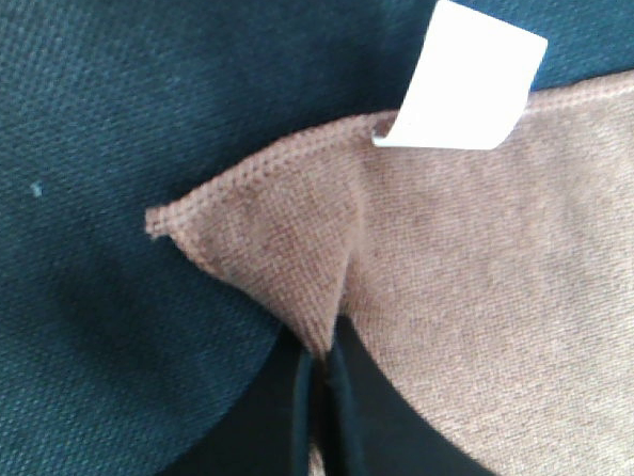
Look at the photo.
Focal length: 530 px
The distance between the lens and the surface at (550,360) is 0.137 meters.
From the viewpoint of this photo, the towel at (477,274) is 0.136 meters away.
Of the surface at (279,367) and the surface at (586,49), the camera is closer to the surface at (279,367).
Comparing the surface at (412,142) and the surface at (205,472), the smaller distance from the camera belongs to the surface at (205,472).
